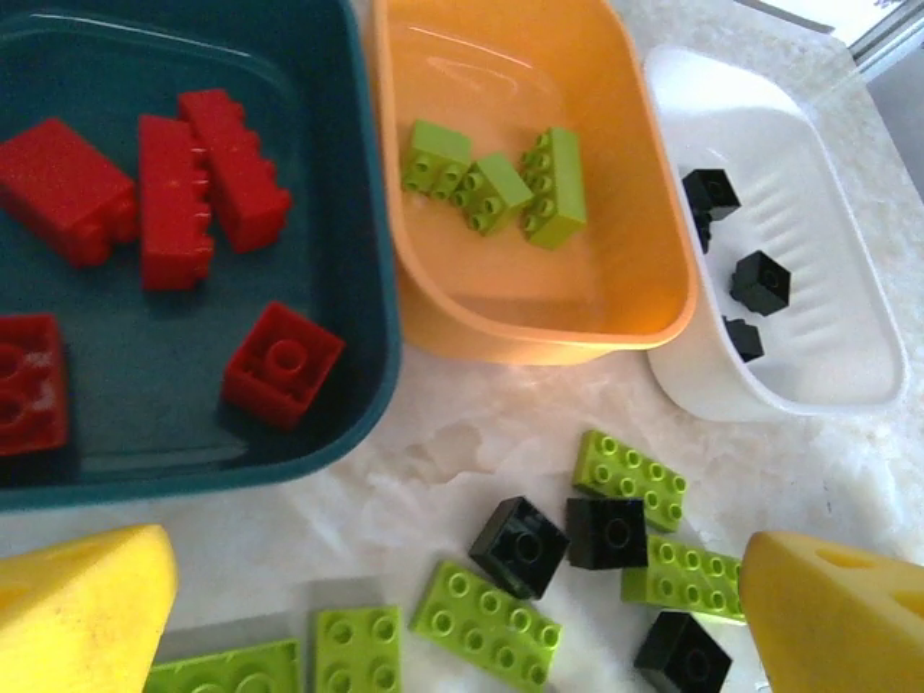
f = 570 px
Operator: how far is the dark teal tray at (x=145, y=383) off the gripper centerline, left or right? No need to be exact.
Robot: Left: 12cm
Operator: how far is the white tray at (x=830, y=340) off the gripper centerline, left or right? No need to be exact.
Robot: Right: 25cm
Operator: Suppose you drive the end effector forward by 27cm. Would you still come up short of the dark teal tray at (x=145, y=383)?
Robot: No
Operator: Approach-axis distance from fingertips to the white tray at (x=830, y=340), please. No need to be exact.
Robot: Approx. 28cm
